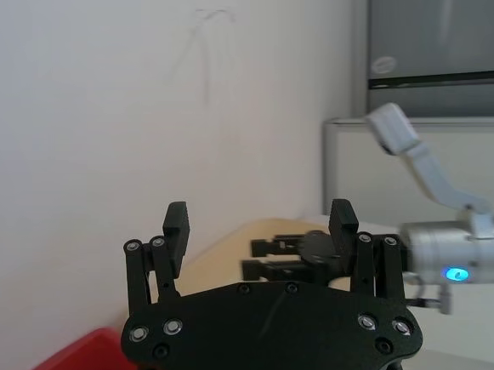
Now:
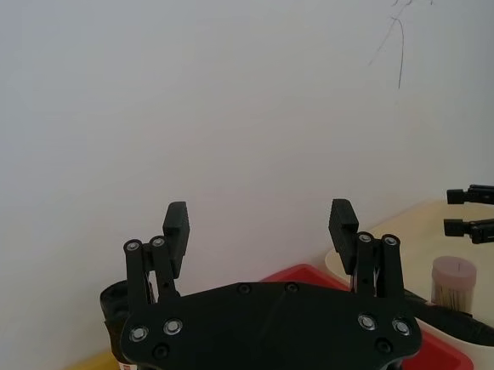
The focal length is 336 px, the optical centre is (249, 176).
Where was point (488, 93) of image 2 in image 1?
[297, 115]
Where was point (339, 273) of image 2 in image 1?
hidden
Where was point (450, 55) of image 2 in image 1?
[258, 77]
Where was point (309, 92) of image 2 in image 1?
[86, 110]
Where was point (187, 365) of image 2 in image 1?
on the gripper
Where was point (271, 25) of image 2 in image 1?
[9, 17]
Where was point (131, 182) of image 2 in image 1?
out of view
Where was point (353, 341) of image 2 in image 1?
on the gripper
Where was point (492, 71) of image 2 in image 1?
[299, 95]
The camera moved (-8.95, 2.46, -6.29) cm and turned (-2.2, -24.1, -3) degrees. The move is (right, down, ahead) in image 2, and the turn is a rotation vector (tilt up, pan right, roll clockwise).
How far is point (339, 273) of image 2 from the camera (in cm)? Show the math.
In image 1: hidden, so can't triangulate
Depth ~ 50.7 cm
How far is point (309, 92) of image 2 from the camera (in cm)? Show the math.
In image 1: (86, 110)
Lens distortion: small
With the camera's turn undone = (86, 110) rotated by (2.2, 24.1, 3) degrees = (241, 99)
Disparity in x = 241 - 309 = -68 px
Pixels from centre = 241 - 249 = -8 px
Depth = (focal length * move right - pixels from centre * move ahead) / disparity = (336 * (-8.95) - (-8) * (-6.29)) / (-68) = (-3007.2 - 50.32) / (-68) = -3057.52 / (-68) = 45.0 cm
